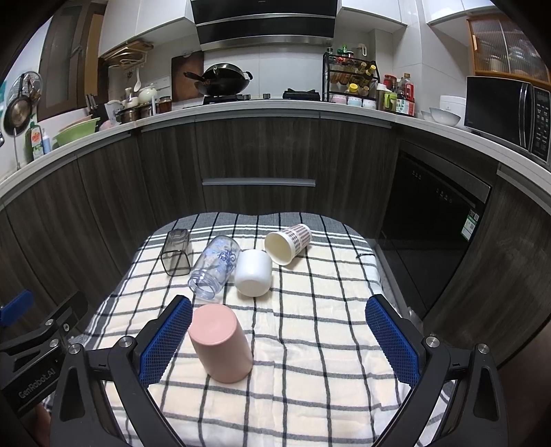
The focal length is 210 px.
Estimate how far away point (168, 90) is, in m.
1.166
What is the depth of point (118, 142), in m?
0.753
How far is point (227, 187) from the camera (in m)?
1.061
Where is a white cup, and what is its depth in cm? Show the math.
Location: (253, 270)
Opposite edges: (252, 296), (254, 249)
Apparent size = sqrt((254 - 252)^2 + (296 - 249)^2) = 47 px
Physical size ≈ 8.4 cm
Distance = focal length * physical size / apparent size = 210 * 8.4 / 47 = 37.5 cm
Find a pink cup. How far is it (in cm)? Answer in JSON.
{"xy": [217, 336], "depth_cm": 19.5}
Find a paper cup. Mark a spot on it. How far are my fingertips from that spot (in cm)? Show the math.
Where the fingertips would meet: at (279, 295), depth ≈ 12.9 cm
Paper cup: at (284, 244), depth ≈ 41.7 cm
Ahead = object depth - fingertip depth = 41.7 - 12.9 = 28.8 cm
Right of the fingertips ≈ 1.1 cm
Down from the fingertips ≈ -2.3 cm
Total distance = sqrt(ahead^2 + right^2 + down^2) = sqrt(28.8^2 + 1.1^2 + (-2.3)^2) = 28.9 cm
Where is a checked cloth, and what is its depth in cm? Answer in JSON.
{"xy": [322, 384], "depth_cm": 23.6}
